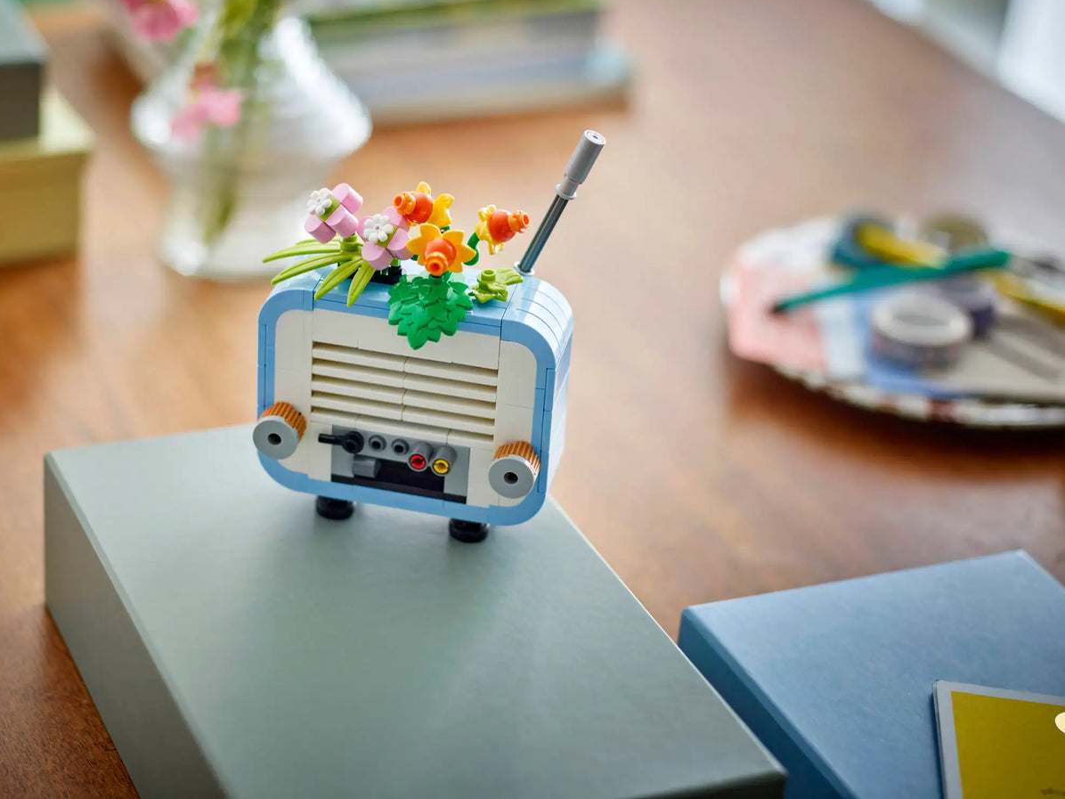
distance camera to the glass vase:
108.7 centimetres.
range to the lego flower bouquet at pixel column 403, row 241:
80.0 centimetres.
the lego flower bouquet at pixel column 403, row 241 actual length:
8.5 centimetres.
